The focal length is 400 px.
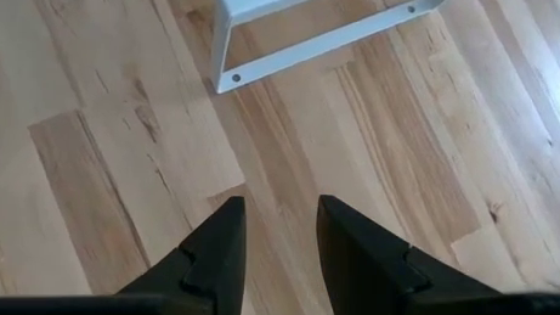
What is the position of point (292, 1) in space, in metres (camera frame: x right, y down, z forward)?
(0.006, -0.077, 0.192)

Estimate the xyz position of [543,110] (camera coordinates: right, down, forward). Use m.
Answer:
(0.239, -0.043, 0.371)

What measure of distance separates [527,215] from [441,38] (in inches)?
6.77

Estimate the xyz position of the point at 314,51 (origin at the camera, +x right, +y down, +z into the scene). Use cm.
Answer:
(2.8, -9.0, 33.3)

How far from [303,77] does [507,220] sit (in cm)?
21.4

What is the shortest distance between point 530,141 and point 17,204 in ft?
1.406

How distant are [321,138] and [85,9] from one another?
0.716 feet

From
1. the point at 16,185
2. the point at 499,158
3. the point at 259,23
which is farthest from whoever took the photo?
the point at 499,158

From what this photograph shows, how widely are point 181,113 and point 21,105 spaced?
122 millimetres

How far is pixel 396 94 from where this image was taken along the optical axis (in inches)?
13.52

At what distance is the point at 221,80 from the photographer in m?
0.310

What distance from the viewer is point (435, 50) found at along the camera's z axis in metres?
0.356

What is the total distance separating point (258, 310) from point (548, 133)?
0.989ft

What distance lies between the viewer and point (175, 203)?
0.297m

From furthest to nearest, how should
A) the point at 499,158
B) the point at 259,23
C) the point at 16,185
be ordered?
the point at 499,158, the point at 259,23, the point at 16,185

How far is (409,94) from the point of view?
0.346 metres

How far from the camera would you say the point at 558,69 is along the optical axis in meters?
0.379

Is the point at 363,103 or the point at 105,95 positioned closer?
the point at 105,95

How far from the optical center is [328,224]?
9.2 centimetres

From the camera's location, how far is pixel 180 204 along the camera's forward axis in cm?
29.7

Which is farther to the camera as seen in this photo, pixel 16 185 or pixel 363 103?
pixel 363 103

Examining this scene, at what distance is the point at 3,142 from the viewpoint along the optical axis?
27.4cm
